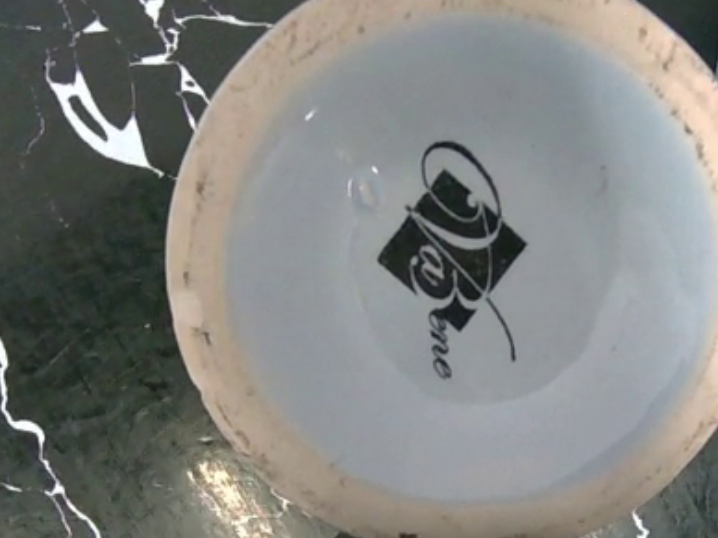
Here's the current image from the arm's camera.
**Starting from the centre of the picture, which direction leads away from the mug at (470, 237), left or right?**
left

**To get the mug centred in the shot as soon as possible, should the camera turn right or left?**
right

